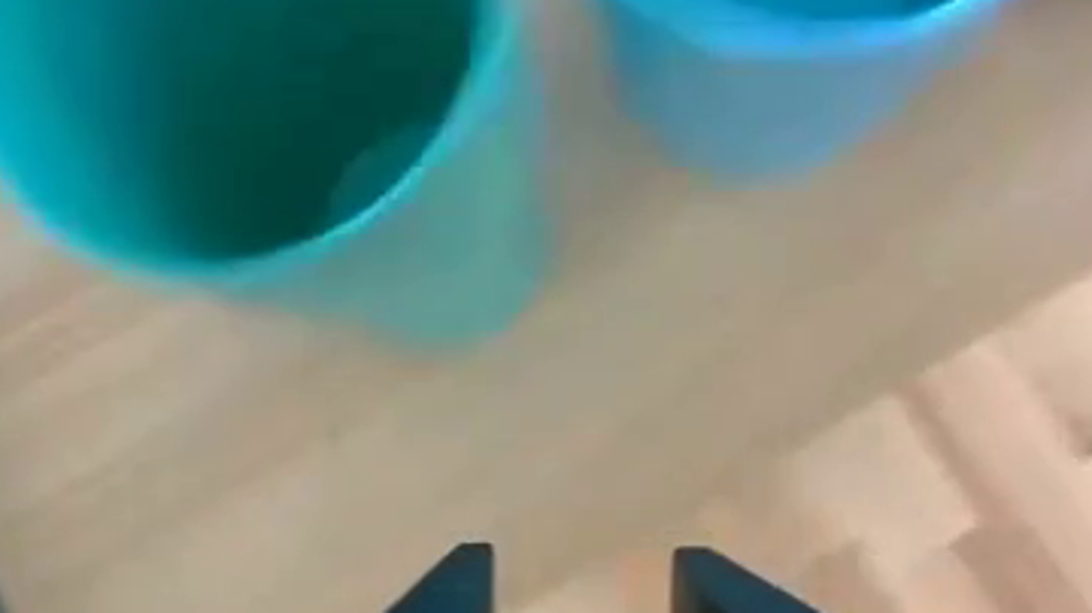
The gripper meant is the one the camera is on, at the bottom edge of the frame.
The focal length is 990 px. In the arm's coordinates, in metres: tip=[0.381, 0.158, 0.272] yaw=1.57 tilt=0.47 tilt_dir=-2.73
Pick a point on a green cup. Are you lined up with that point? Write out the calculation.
Green cup: pixel (244, 86)
Going straight down, the gripper lands at: (670, 538)
Error right in the image ≈ -0.078 m
Error up in the image ≈ 0.090 m
Image right, in the arm's axes = (cos(yaw), sin(yaw)) = (cos(1.57), sin(1.57)) = (0.001, 1.000)
Image up, in the arm's axes = (-sin(yaw), cos(yaw)) = (-1.000, 0.001)
Move = error right × image right + error up × image up = -0.078 × (0.001, 1.000) + 0.090 × (-1.000, 0.001) = (-0.090, -0.078) m
New position = tip + move = (0.381, 0.158) + (-0.090, -0.078) = (0.291, 0.080) m
Distance to move = √((-0.090)² + (-0.078)²) = 0.119 m
Lined up (within 0.02 m)? 0.119 ≥ 0.02, so no
